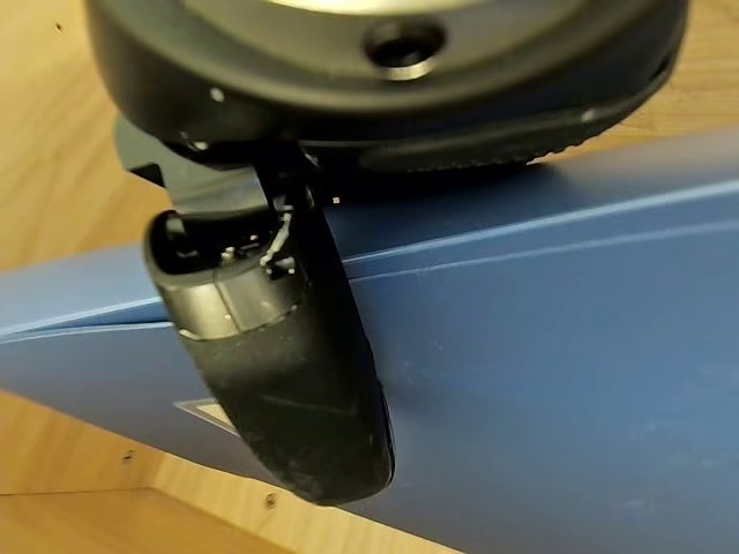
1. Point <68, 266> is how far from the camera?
12.7 centimetres
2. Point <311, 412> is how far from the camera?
6.2 centimetres
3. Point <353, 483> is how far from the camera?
7.7 centimetres
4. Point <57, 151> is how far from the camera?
23.9 centimetres
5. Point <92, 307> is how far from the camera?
9.5 centimetres
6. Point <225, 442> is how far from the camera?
16.5 centimetres
